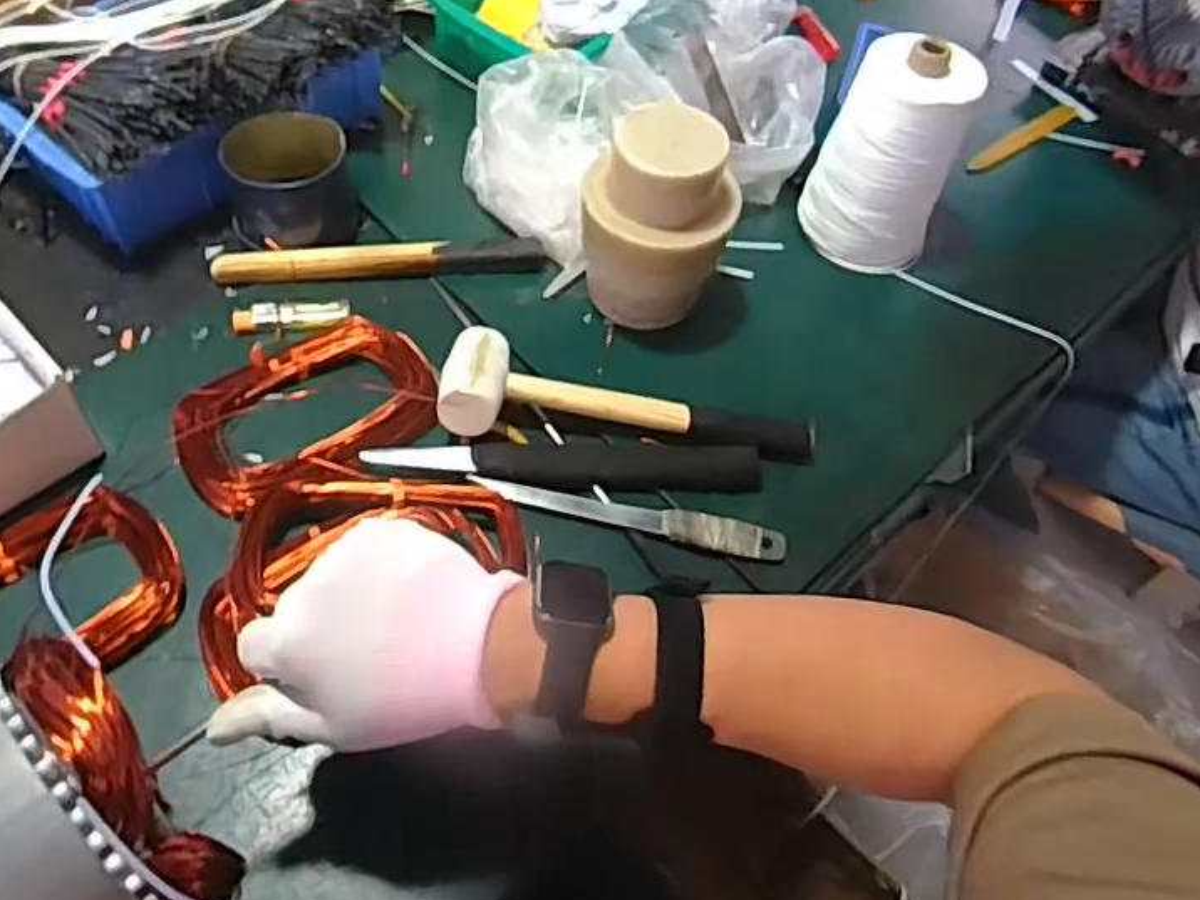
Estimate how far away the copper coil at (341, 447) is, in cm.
65.4
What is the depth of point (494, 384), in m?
0.63
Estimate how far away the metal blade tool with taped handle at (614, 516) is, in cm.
61.7
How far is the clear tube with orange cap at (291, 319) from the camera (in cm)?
71.3
